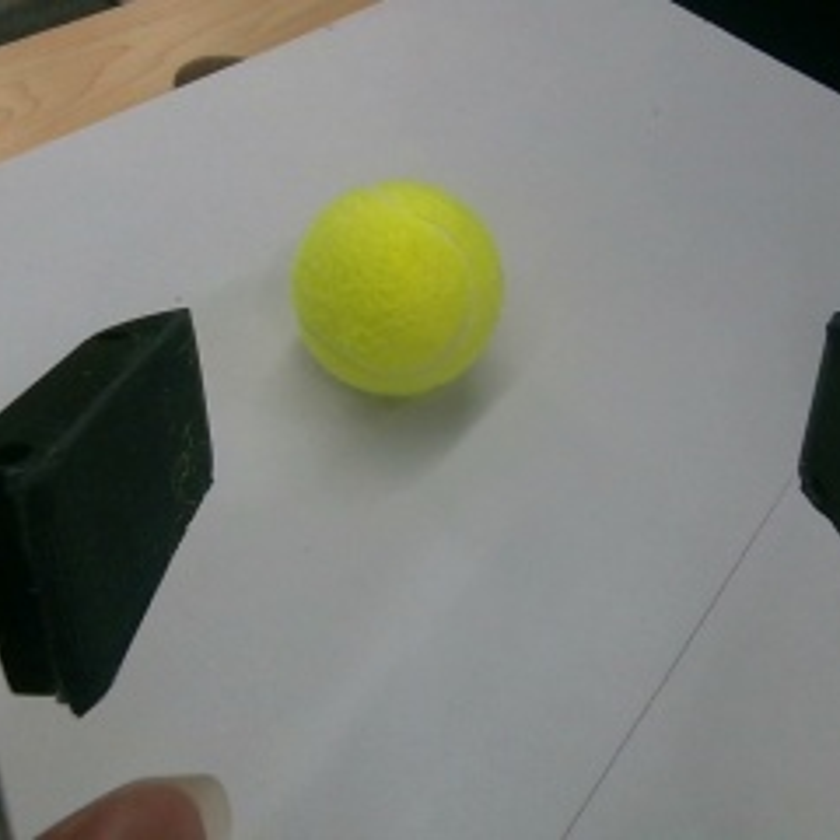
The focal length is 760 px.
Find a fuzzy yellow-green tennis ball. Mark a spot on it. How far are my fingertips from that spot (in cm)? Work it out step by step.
Where the fingertips would meet: pixel (491, 387), depth ≈ 10.8 cm
Fuzzy yellow-green tennis ball: pixel (400, 285), depth ≈ 21.0 cm
Ahead = object depth − fingertip depth = 21.0 − 10.8 = 10.2 cm
Right of the fingertips ≈ -2.0 cm
Down from the fingertips ≈ -3.3 cm
Total distance = √(ahead² + right² + down²) = √(10.2² + (-2.0)² + (-3.3)²) = 10.9 cm
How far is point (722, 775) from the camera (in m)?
0.20
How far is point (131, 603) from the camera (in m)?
0.08
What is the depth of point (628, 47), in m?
0.42
